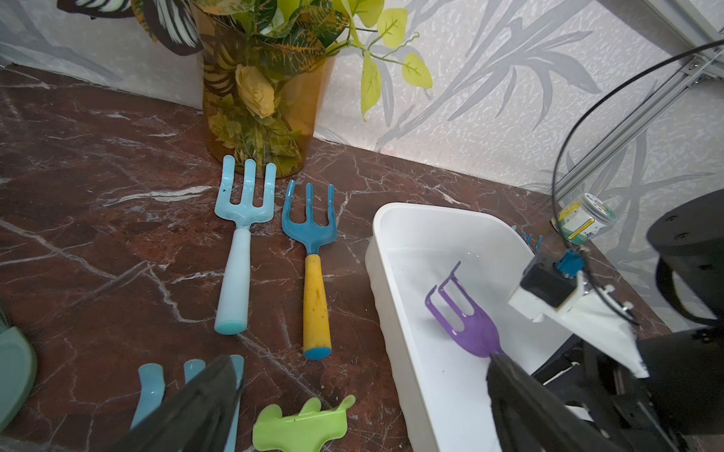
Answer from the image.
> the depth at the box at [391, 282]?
approx. 23.8 cm
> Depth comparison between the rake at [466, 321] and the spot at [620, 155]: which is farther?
the spot at [620, 155]
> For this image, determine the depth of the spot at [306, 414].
approx. 19.5 cm
